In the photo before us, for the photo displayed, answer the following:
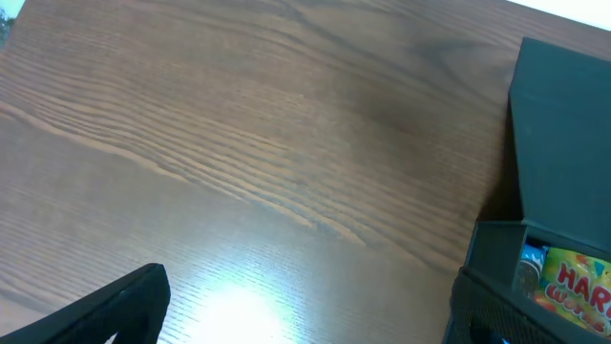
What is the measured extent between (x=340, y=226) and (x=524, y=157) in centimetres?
20.8

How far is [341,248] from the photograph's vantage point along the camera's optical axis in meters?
0.35

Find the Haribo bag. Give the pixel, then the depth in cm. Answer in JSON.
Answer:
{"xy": [573, 281], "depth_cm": 33.1}

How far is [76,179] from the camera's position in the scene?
1.202ft

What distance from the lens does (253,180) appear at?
36.5cm

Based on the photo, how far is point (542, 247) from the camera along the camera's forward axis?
0.32m

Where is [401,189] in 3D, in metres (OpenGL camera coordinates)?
(0.109, -0.020, -0.362)

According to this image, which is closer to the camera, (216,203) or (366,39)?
(216,203)

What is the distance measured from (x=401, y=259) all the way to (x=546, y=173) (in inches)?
6.90

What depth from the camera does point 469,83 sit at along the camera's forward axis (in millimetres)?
380

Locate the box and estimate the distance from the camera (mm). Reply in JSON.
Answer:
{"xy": [563, 143], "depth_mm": 349}

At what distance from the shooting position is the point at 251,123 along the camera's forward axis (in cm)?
37.4

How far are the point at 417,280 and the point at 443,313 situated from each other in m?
0.04

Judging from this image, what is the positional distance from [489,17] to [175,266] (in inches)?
19.35

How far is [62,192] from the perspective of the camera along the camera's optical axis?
36.4 centimetres

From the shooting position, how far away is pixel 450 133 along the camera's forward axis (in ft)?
1.22

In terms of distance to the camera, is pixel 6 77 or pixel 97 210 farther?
pixel 6 77

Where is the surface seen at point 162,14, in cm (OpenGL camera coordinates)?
(-18.7, 20.3, -39.6)
